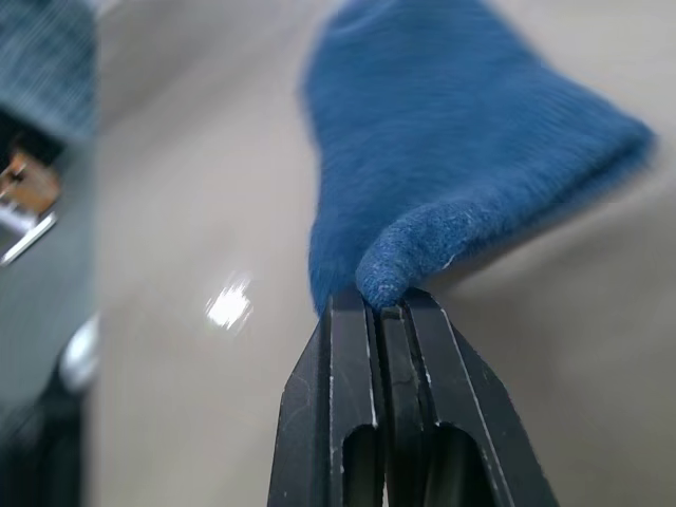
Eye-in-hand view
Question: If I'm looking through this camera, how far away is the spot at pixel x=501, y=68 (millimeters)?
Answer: 136 millimeters

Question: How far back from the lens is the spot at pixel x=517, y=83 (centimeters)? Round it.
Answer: 13 centimeters

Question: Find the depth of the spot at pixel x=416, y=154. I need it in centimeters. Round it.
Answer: 13 centimeters

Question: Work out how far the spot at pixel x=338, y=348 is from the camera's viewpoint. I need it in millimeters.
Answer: 68 millimeters

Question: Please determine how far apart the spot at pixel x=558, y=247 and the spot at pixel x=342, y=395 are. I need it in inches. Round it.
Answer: 3 inches

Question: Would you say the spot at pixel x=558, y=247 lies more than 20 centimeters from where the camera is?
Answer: no

